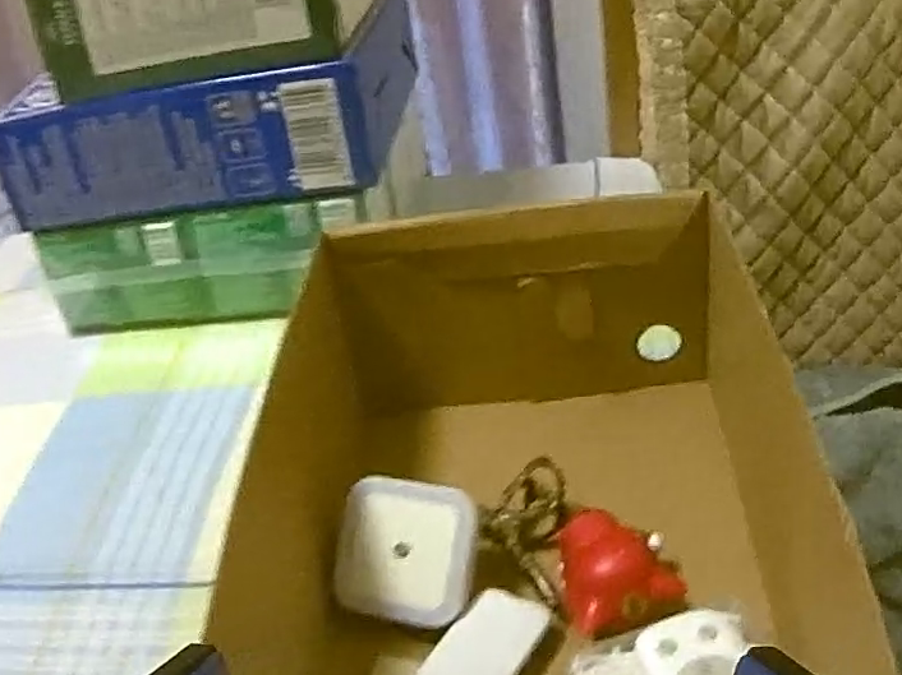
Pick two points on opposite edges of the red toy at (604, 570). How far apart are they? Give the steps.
Actual size ≈ 4.7 cm
Edges: (560, 581), (662, 556)
Apparent size = √((662 − 560)² + (581 − 556)²) = 105 px
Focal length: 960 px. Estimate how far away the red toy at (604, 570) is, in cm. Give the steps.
Distance from the camera = focal length × actual size ÷ apparent size = 960 × 4.7 ÷ 105 = 43.0 cm
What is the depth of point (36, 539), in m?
0.537
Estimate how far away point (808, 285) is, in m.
0.795
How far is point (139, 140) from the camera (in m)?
0.593
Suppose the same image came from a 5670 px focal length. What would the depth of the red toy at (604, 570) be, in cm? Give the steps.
Distance from the camera = focal length × actual size ÷ apparent size = 5670 × 4.7 ÷ 105 = 253.8 cm
